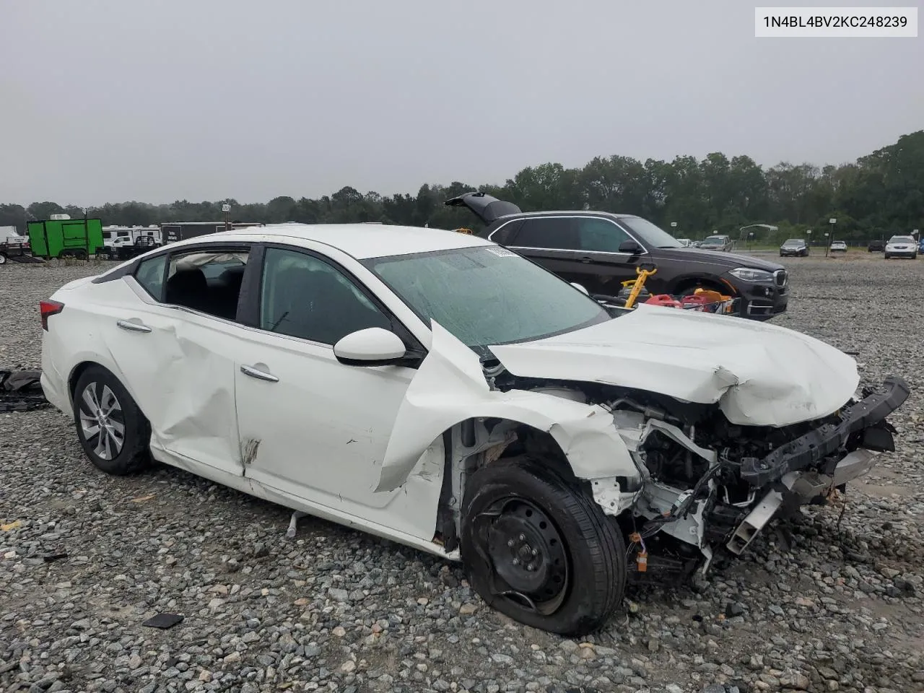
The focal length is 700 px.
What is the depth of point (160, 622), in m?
3.016
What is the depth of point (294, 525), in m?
3.756
